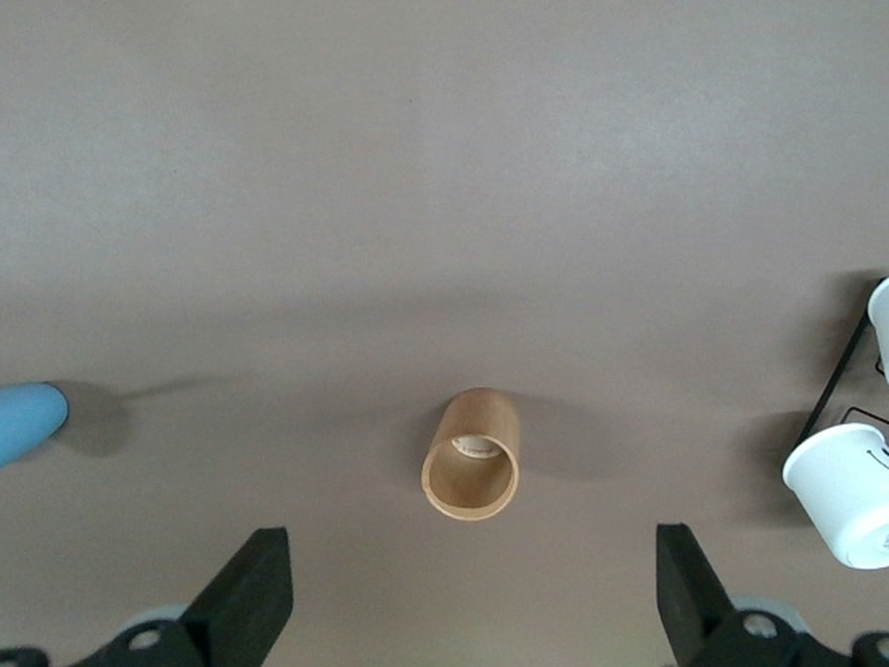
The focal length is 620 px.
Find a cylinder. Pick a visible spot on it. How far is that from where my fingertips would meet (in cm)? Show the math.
Where the fingertips would meet: at (475, 532), depth ≈ 16.4 cm
Cylinder: at (471, 465), depth ≈ 60.4 cm
Forward = object depth - fingertip depth = 60.4 - 16.4 = 44.0 cm
Right of the fingertips ≈ -3.3 cm
Down from the fingertips ≈ 9.5 cm
Straight-line distance = sqrt(forward^2 + right^2 + down^2) = sqrt(44.0^2 + (-3.3)^2 + 9.5^2) = 45.1 cm
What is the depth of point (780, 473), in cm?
64.7
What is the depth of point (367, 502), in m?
0.666
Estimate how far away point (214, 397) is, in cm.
65.0
